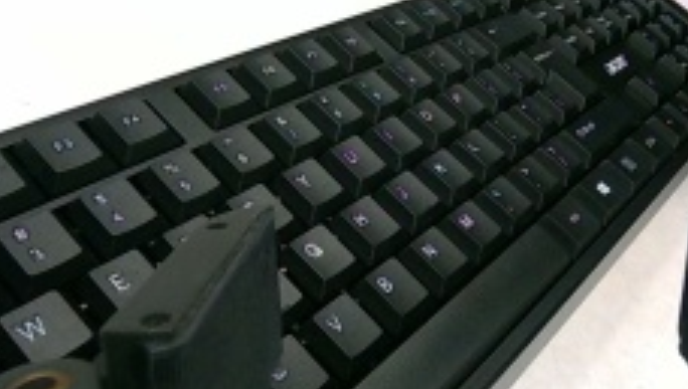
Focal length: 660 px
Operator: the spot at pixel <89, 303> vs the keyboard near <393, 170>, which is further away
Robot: Probably the keyboard near <393, 170>.
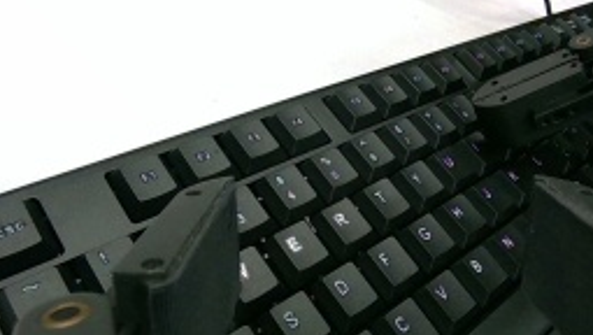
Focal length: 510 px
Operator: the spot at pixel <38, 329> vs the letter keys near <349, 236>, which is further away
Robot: Probably the letter keys near <349, 236>.
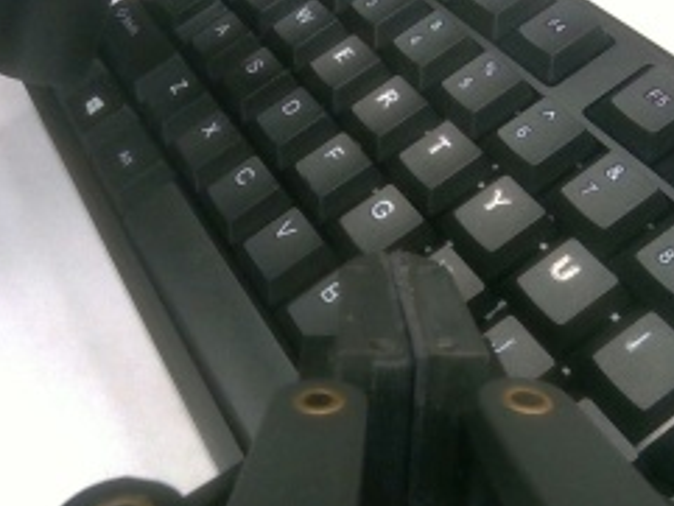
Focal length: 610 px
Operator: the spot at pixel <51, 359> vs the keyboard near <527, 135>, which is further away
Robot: Probably the spot at pixel <51, 359>.
